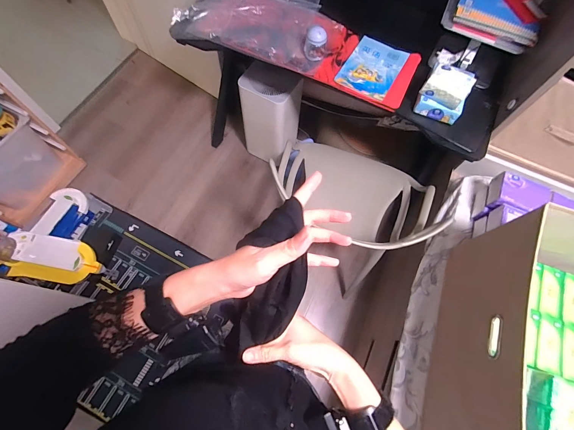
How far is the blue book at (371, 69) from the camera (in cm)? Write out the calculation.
Edges: (385, 44), (356, 91)
Physical span ≈ 20.2 cm
Span in pixels = sqrt((385 - 356)^2 + (91 - 44)^2) = 55 px
Focal length ≈ 290 px
Distance from the camera = focal length * physical span / span in pixels = 290 * 20.2 / 55 = 106.5 cm
